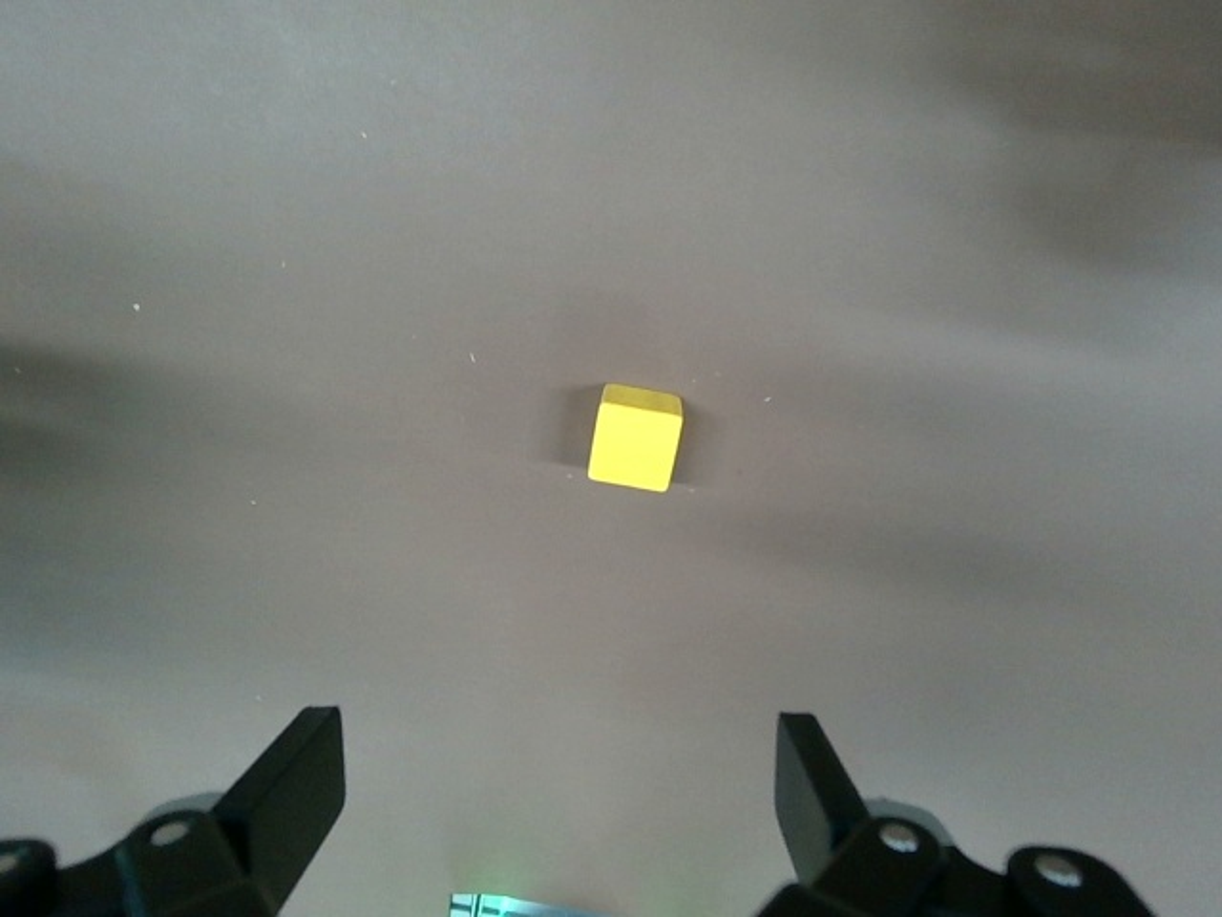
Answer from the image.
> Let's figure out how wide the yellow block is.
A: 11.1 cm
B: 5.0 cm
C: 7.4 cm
B
